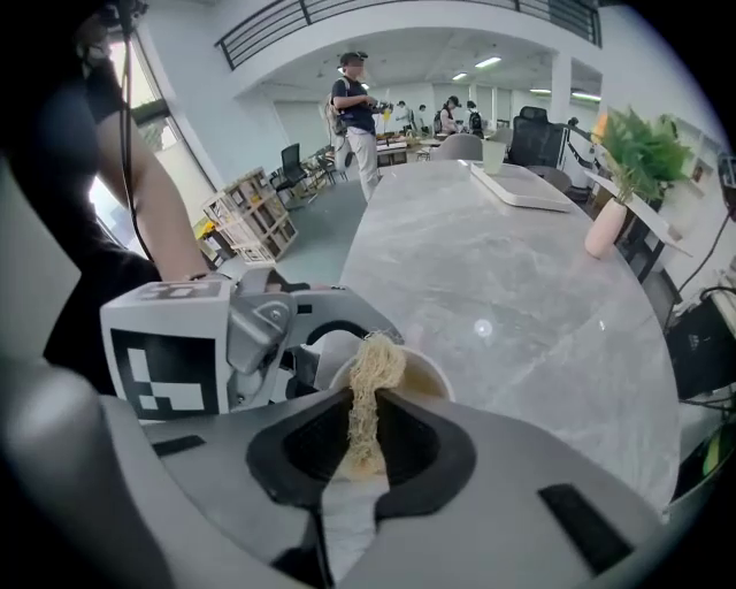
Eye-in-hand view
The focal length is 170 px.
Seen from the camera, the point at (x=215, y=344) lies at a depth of 6cm.
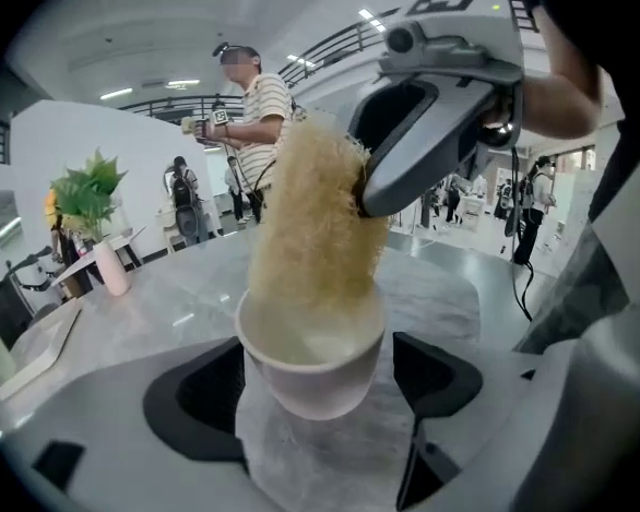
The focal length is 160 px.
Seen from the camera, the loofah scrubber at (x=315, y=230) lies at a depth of 8cm.
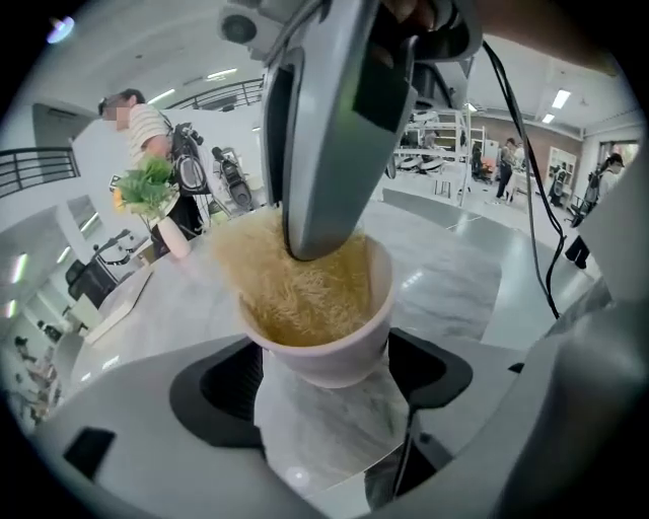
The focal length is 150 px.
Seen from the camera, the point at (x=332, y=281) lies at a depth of 8cm.
